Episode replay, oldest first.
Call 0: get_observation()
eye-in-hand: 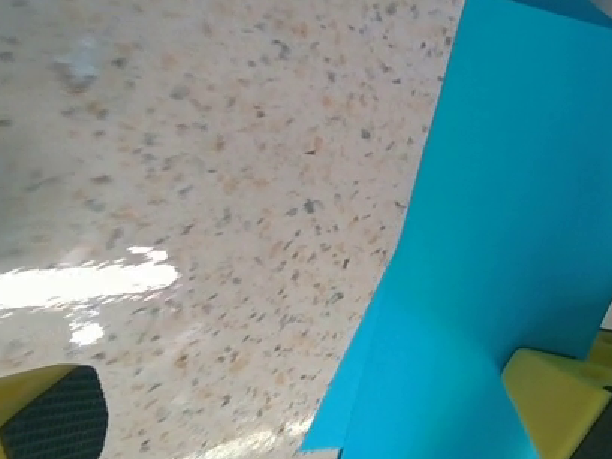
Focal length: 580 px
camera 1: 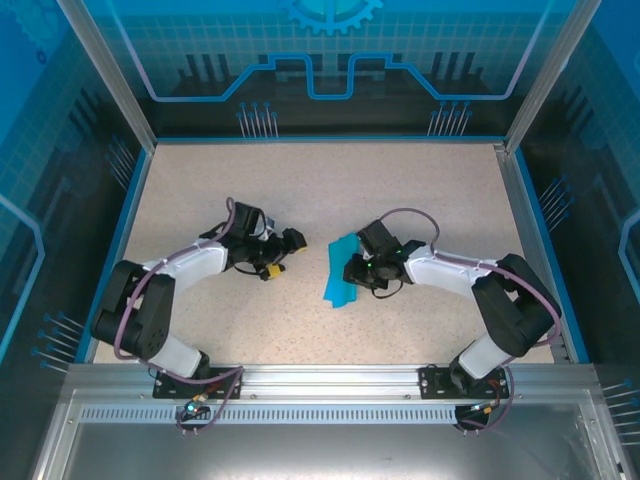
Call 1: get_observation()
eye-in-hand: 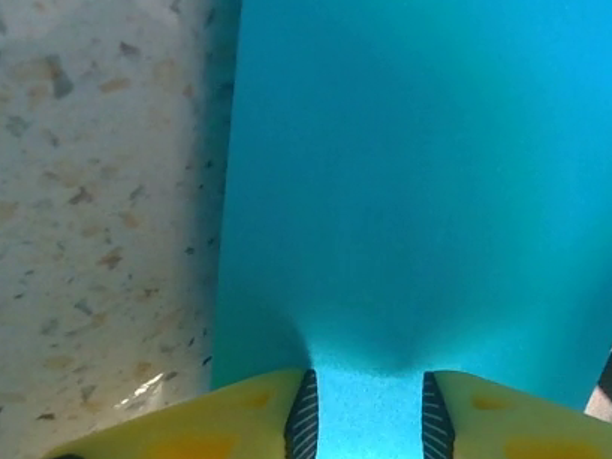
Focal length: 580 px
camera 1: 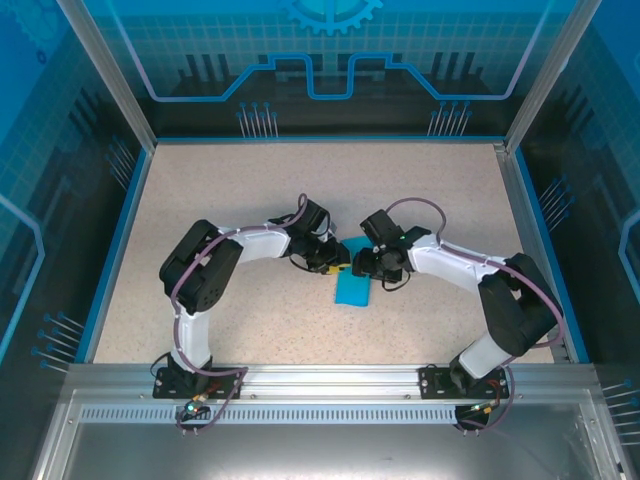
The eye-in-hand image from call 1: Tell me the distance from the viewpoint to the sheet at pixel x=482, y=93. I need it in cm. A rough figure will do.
About 8 cm
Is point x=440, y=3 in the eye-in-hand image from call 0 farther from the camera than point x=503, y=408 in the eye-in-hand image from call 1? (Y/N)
Y
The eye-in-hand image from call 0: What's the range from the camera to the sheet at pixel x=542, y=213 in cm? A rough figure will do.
About 19 cm
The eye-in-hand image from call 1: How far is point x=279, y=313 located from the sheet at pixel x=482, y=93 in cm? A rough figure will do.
About 4 cm
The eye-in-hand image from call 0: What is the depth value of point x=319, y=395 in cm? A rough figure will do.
About 20 cm
